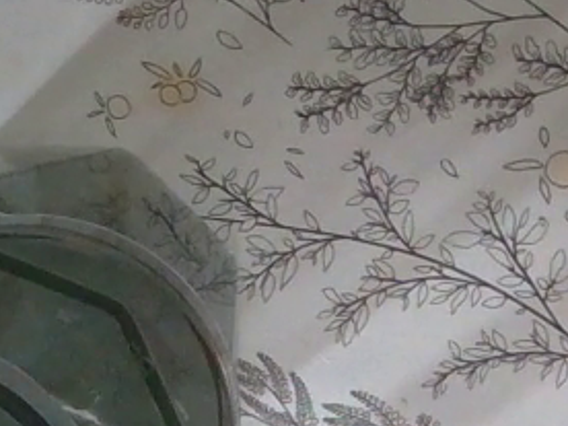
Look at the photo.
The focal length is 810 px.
Operator: Which one's nearer, point (536, 416) or point (7, 264)? Tell me briefly.
Robot: Depth-wise, of point (536, 416) and point (7, 264), the nearer is point (7, 264).
Operator: In this picture, how far from the camera is point (525, 38)? Tell me briefly.
Robot: The camera is separated from point (525, 38) by 19.4 centimetres.
Operator: Point (95, 365) is how far from the camera? Tell me briefly.
Robot: The distance from the camera to point (95, 365) is 9.8 centimetres.
Operator: Is point (328, 408) out past 10 centimetres from the camera?
Robot: Yes.
Operator: Looking at this photo, what's the depth of point (46, 213)? Tell me briefly.
Robot: Point (46, 213) lies at roughly 19.3 centimetres from the camera.
Operator: camera to point (198, 186) distance pls
Tell me briefly.
Robot: The camera is separated from point (198, 186) by 19.5 centimetres.
